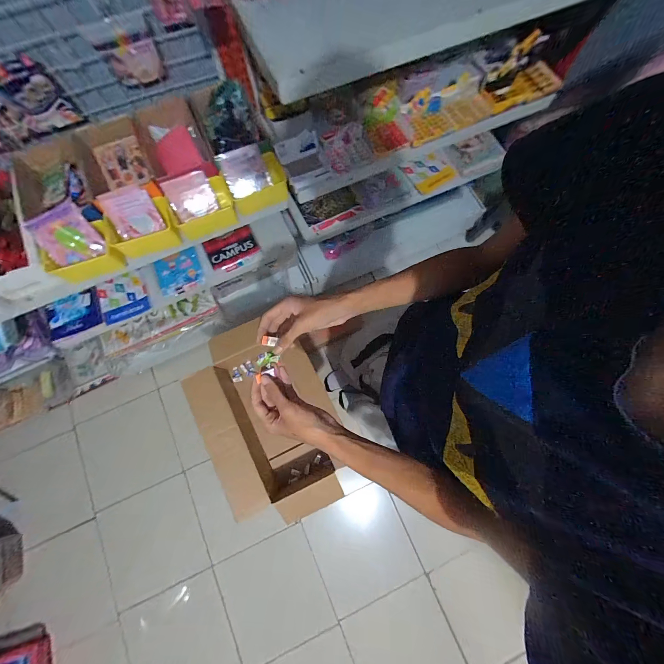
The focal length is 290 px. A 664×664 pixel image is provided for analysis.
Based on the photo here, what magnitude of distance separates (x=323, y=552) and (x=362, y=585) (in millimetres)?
221

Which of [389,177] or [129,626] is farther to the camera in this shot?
[129,626]

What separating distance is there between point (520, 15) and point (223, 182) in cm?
79.5

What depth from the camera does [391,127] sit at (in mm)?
877

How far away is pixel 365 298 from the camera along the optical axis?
0.448m

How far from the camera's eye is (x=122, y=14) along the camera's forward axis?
62.3 centimetres

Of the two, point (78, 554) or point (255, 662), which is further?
point (78, 554)

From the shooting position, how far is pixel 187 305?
122.9 cm

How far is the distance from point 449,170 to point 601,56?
50.5 centimetres

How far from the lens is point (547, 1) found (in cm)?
67.2

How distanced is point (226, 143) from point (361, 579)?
1.772 m

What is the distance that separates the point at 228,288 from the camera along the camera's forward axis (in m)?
1.265

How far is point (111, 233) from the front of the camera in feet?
2.407

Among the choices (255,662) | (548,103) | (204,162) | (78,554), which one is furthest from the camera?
(78,554)

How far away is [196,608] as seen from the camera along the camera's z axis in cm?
153.4

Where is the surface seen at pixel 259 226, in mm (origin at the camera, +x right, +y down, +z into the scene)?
(-253, -368, 1015)

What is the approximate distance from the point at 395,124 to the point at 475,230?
0.909 m

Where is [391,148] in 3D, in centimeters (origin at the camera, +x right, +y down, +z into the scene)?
(17.6, -54.2, 85.9)

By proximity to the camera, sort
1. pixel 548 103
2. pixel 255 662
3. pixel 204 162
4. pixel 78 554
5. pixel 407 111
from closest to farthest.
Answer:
pixel 204 162, pixel 407 111, pixel 548 103, pixel 255 662, pixel 78 554

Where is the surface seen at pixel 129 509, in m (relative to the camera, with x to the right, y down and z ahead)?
(-0.917, 0.804, 1.316)

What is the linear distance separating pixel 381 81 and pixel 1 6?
2.755 ft

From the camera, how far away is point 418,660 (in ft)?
3.956
